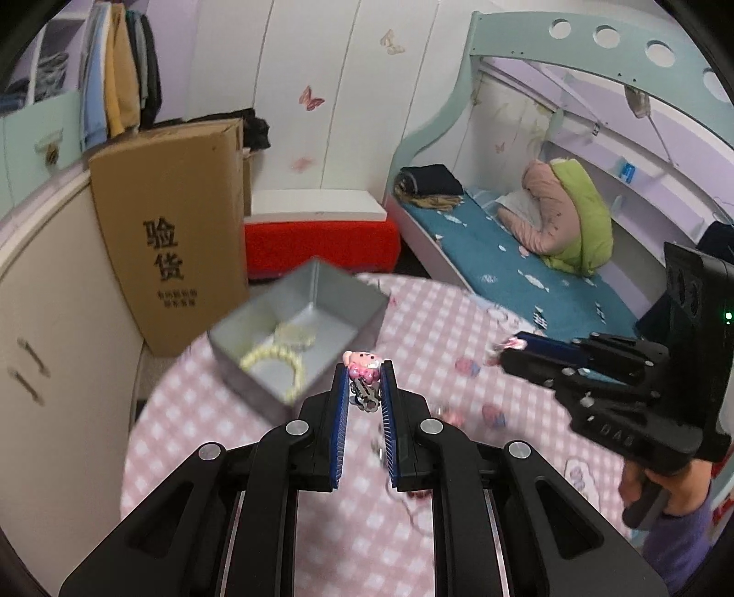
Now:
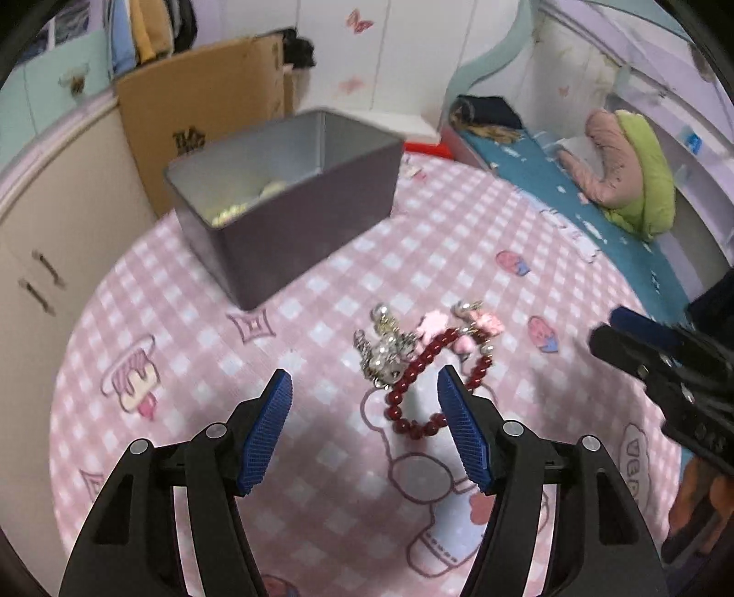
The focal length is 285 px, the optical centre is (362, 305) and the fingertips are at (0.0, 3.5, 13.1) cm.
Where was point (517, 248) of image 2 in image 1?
[469, 353]
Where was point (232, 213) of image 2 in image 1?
[255, 353]
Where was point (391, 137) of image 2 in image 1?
[380, 296]
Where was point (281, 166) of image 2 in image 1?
[285, 308]
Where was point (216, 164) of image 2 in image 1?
[240, 320]
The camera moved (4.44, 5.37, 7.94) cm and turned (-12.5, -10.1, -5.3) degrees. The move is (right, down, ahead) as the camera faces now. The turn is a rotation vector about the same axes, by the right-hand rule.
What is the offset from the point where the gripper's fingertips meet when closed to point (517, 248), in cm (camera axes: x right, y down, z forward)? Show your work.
Match in image 1: (469, 353)
Lens distortion: too large to triangulate
Estimated depth: about 22.2 cm
Right of the camera: about 13.7 cm
Down from the camera: about -5.1 cm
From the fingertips = (right, down, depth) - fingertips = (13.7, -5.1, 22.2) - (0.0, 3.5, 13.1) = (13.7, -8.6, 9.1) cm
Would the fingertips close on that exact spot? no
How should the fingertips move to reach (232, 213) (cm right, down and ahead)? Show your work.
Match in image 1: (255, 353)
Lens distortion: too large to triangulate
Estimated depth: about 20.3 cm
Right of the camera: about -10.4 cm
Down from the camera: about -7.4 cm
From the fingertips = (right, down, depth) - fingertips = (-10.4, -7.4, 20.3) - (0.0, 3.5, 13.1) = (-10.4, -10.9, 7.2) cm
Would the fingertips close on that exact spot? no
